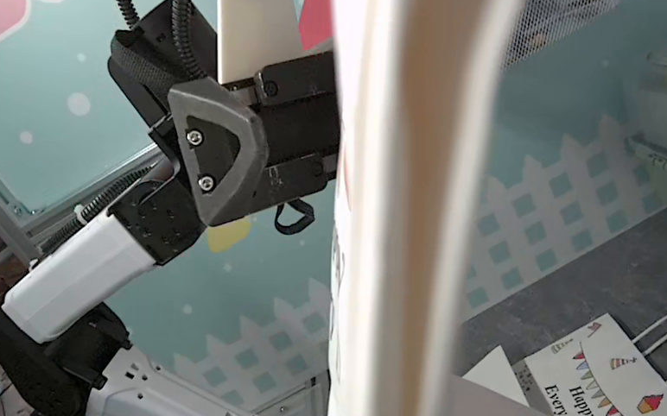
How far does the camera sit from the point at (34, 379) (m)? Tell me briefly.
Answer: The point at (34, 379) appears at a camera distance of 0.537 m.
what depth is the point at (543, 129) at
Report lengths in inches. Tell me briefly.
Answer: Looking through the camera, the point at (543, 129) is about 32.3 in away.
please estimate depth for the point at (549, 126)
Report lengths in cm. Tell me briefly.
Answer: From the lens, the point at (549, 126) is about 81.9 cm away.
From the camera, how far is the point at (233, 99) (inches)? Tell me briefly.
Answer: Looking through the camera, the point at (233, 99) is about 11.4 in away.
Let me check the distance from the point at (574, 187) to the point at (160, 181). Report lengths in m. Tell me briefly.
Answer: The distance from the point at (574, 187) to the point at (160, 181) is 0.647 m.
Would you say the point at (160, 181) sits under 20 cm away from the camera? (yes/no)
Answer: No.
